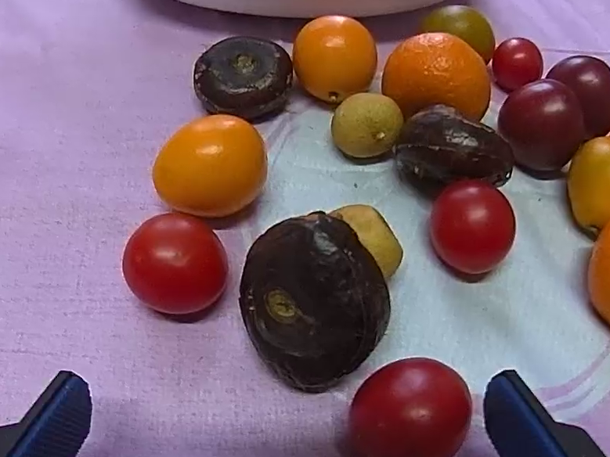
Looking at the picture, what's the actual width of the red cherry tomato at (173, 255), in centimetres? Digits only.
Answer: 3.0
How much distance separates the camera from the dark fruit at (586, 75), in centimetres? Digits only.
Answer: 17.9
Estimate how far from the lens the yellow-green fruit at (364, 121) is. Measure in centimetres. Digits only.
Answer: 17.3
